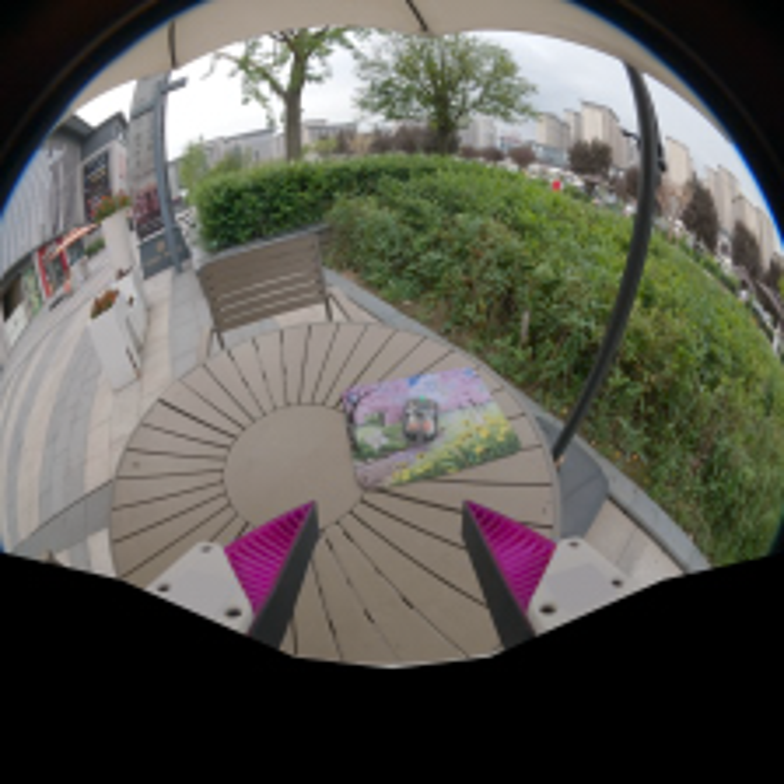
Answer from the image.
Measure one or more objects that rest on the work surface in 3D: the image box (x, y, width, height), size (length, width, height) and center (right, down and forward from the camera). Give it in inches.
1. colorful floral placemat: [343, 368, 179, 122]; [10.7, 8.4, 0.8]; [2.4, 1.7, 20.4] in

